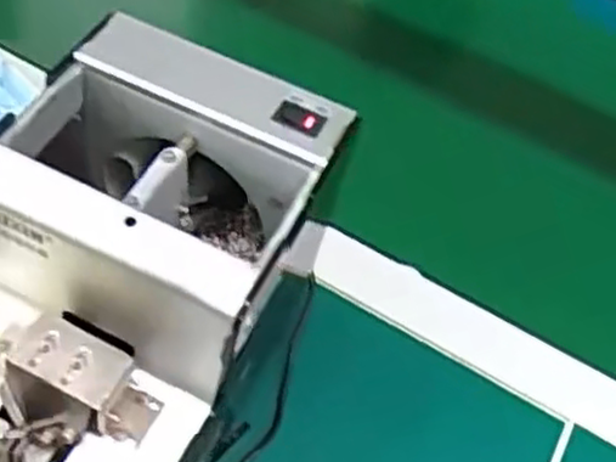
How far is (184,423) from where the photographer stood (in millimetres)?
342

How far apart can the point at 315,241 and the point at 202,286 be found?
0.189m

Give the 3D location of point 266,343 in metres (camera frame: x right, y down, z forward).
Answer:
(-0.022, 0.059, 0.462)

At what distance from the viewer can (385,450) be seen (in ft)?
1.459

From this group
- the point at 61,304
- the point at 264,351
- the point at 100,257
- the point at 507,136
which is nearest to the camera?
the point at 100,257

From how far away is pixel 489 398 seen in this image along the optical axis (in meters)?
0.484

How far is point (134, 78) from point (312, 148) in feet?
0.272

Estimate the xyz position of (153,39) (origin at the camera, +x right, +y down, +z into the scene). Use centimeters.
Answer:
(-7.0, -8.7, 39.1)

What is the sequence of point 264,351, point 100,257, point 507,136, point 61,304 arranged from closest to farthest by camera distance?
point 100,257 → point 61,304 → point 264,351 → point 507,136

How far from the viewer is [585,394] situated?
501 millimetres

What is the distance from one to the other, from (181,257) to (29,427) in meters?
0.093

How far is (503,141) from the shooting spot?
647 mm

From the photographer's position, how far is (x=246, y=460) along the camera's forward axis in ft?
1.389

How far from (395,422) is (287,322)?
76 mm

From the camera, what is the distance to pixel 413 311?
507 mm

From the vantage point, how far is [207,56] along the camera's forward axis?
1.268 ft

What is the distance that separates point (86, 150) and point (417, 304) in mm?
212

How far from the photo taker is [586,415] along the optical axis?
19.31 inches

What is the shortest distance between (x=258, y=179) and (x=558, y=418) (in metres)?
0.222

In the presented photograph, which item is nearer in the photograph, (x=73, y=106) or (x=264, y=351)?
(x=73, y=106)

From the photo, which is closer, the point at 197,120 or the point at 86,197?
the point at 86,197

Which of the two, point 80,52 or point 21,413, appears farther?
point 80,52

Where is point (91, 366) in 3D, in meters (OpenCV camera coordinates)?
(-0.082, 0.052, 0.325)
